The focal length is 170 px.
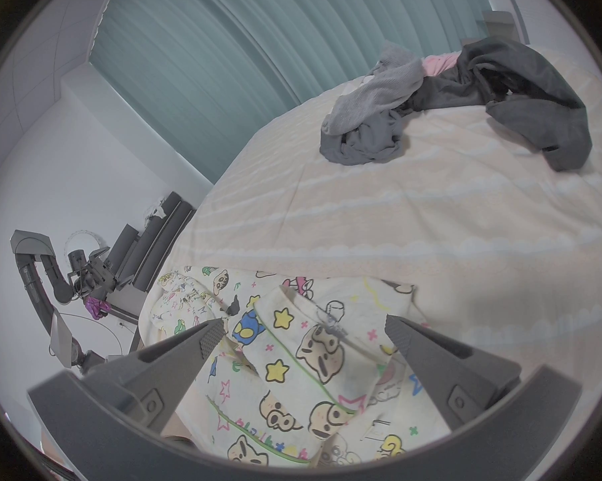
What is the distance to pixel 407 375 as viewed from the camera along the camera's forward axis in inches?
3.94

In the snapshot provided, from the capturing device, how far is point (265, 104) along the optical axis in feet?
3.988

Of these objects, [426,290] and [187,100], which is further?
[187,100]

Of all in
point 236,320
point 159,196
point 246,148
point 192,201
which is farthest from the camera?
point 192,201

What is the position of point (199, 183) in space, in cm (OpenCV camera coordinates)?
(-137.8, -76.0, 206.4)

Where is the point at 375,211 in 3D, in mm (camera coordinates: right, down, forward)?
(93, -35, 204)

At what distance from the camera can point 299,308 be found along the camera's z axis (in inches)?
6.36

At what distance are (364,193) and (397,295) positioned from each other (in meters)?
0.154

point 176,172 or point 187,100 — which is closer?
point 187,100

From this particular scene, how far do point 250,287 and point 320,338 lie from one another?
140mm

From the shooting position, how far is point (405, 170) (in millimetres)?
207

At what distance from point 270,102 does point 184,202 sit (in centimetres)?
158.2

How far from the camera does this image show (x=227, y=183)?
2.326ft

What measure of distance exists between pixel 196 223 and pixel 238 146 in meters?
1.400

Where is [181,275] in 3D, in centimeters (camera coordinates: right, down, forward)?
(-31.8, 9.5, 40.2)

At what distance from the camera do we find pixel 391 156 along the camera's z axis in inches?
9.23

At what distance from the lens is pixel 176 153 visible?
1.762m

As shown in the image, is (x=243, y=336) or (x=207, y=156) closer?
(x=243, y=336)

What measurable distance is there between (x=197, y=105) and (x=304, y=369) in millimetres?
2087

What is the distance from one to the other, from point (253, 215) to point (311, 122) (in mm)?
446

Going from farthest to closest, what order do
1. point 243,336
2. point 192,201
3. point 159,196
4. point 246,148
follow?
1. point 192,201
2. point 159,196
3. point 246,148
4. point 243,336

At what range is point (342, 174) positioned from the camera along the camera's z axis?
0.284 m

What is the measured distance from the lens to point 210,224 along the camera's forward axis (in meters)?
0.530
